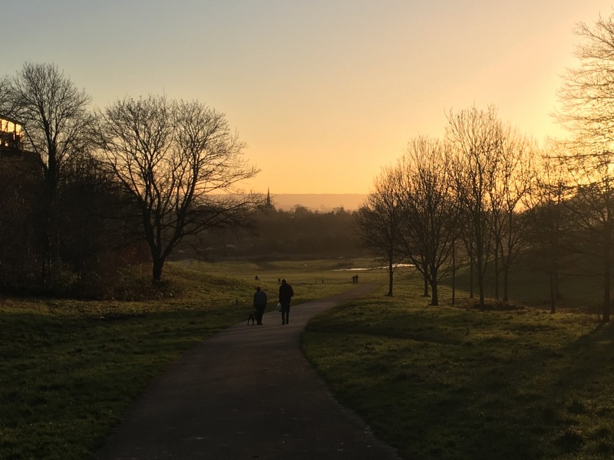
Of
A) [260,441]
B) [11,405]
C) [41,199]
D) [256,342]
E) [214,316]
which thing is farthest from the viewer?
[41,199]

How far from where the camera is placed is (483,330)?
69.7ft

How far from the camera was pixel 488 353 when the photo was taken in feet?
51.2

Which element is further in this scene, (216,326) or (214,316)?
(214,316)

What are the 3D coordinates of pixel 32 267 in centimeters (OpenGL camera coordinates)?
(-1529, -207, -3325)

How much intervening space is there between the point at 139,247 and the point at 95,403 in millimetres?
42226

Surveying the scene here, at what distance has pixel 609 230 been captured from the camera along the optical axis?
23438mm

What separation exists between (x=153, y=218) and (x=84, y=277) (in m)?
11.0

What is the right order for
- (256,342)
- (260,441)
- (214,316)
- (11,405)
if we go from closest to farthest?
(260,441) < (11,405) < (256,342) < (214,316)

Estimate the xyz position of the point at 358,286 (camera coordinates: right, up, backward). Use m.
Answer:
(5.38, -5.86, -61.97)

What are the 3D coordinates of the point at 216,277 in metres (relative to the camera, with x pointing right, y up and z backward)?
(-8.34, -4.44, -55.19)

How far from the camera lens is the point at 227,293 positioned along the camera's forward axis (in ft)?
156

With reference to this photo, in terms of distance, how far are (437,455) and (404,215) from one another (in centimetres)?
3456

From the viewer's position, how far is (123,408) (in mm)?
10703

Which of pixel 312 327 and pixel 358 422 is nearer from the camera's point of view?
pixel 358 422

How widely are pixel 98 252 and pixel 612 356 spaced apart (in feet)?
101

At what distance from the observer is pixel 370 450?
7.95 m

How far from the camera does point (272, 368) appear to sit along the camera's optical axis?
1498 cm

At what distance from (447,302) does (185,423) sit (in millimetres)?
35928

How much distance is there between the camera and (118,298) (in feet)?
121

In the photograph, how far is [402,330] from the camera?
21.8 meters

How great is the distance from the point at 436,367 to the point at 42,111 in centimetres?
4075
